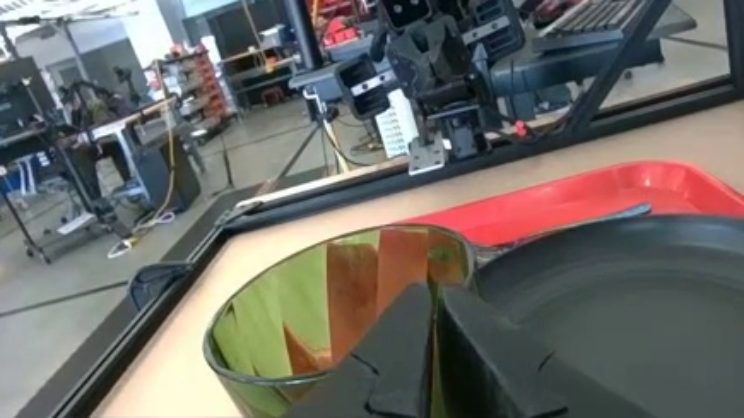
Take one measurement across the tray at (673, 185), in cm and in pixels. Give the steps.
True span ≈ 29.7 cm
Edges: (432, 212), (734, 190)
Span in pixels = √((734 - 432)² + (212 - 190)²) = 303 px
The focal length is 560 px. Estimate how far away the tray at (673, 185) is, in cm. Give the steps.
Distance from the camera = focal length × true span / span in pixels = 560 × 29.7 / 303 = 54.9 cm
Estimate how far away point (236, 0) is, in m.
6.281
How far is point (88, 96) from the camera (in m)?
5.721
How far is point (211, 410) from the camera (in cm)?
45.4
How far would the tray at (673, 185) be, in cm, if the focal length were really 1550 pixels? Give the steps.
Distance from the camera = focal length × true span / span in pixels = 1550 × 29.7 / 303 = 151.9 cm
